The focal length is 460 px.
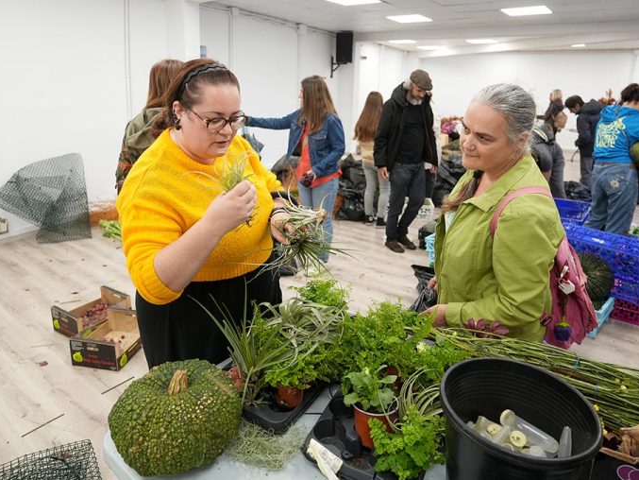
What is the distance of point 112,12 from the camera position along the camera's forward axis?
5348mm

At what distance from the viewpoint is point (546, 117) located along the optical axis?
18.6ft

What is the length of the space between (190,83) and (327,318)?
708 millimetres

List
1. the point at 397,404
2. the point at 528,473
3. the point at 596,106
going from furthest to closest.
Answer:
the point at 596,106
the point at 397,404
the point at 528,473

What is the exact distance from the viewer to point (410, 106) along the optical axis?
4.24m

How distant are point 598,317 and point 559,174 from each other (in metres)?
1.70

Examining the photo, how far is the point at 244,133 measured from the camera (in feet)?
19.1

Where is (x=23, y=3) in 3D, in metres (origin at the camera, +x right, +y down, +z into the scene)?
(-2.89, -2.31, 4.52)

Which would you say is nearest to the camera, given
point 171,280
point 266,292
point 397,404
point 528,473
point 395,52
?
point 528,473

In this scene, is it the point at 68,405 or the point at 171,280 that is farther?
the point at 68,405

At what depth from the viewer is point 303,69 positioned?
30.8 ft

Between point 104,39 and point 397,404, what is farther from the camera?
point 104,39

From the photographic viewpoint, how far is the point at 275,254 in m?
1.70

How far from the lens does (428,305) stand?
1935 millimetres

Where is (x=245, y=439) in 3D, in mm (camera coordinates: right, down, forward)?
(-154, 419, 964)

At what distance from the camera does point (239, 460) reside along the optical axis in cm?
93

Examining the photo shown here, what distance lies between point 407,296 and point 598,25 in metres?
7.21

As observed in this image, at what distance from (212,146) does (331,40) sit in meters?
9.84

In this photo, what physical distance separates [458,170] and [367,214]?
4.94 feet

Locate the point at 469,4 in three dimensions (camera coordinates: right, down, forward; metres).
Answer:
(2.23, -3.50, 6.78)

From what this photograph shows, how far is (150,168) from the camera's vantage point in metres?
1.22

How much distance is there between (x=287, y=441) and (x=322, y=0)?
23.2 feet

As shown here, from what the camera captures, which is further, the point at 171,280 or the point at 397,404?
the point at 171,280
